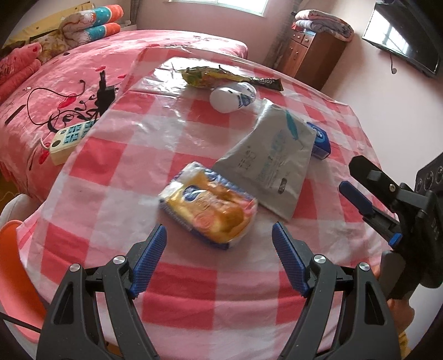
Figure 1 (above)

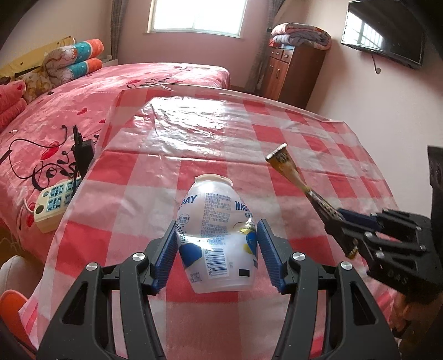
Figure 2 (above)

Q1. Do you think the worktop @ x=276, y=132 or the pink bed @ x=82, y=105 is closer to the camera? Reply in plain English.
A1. Of the two, the worktop @ x=276, y=132 and the pink bed @ x=82, y=105, the one nearest the camera is the worktop.

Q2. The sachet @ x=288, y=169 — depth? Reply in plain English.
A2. The distance between the lens and the sachet @ x=288, y=169 is 0.175 m.

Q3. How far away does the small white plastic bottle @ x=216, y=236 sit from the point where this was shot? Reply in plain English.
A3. The distance from the camera to the small white plastic bottle @ x=216, y=236 is 0.105 m.

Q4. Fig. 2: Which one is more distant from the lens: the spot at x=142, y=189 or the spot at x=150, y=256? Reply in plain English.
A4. Of the spot at x=142, y=189 and the spot at x=150, y=256, the more remote from the camera is the spot at x=142, y=189.

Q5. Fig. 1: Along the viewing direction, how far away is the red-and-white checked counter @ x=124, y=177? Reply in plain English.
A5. The red-and-white checked counter @ x=124, y=177 sits 0.148 m from the camera.

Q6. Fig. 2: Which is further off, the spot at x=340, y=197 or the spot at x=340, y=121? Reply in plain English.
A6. For the spot at x=340, y=197 versus the spot at x=340, y=121, the deeper object is the spot at x=340, y=121.

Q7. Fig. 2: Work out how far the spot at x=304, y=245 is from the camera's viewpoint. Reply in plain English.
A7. The spot at x=304, y=245 lies at roughly 0.152 m from the camera.

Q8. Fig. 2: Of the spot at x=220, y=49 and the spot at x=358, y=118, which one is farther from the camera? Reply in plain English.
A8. For the spot at x=358, y=118 versus the spot at x=220, y=49, the deeper object is the spot at x=220, y=49.

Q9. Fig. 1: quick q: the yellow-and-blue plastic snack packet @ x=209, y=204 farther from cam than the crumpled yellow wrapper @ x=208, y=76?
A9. no

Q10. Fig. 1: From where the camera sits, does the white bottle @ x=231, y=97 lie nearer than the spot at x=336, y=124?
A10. yes

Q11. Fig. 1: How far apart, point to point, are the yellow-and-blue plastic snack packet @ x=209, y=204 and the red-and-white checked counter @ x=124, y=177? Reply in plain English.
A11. The actual distance between the yellow-and-blue plastic snack packet @ x=209, y=204 and the red-and-white checked counter @ x=124, y=177 is close to 0.087 m.

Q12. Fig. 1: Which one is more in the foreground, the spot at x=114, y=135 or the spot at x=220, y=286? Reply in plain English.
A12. Of the spot at x=114, y=135 and the spot at x=220, y=286, the camera is closer to the spot at x=220, y=286.

